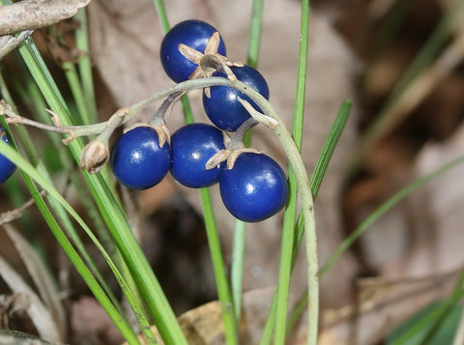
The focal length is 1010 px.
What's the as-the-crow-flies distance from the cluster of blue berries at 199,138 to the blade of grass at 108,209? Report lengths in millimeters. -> 15 millimeters.
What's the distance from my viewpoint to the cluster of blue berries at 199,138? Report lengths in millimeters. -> 119 millimeters.
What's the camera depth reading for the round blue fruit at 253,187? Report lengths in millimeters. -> 113 millimeters.
